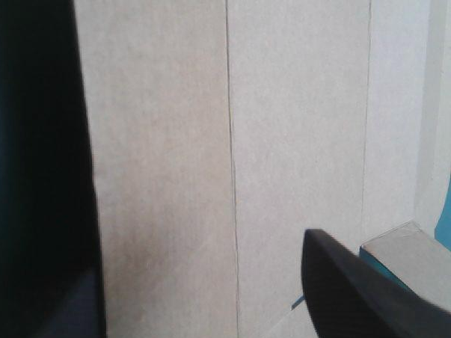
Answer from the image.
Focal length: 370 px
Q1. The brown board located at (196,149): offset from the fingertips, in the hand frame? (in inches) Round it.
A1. 0 inches left / 1 inch up / 2 inches forward

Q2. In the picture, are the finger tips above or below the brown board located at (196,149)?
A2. below

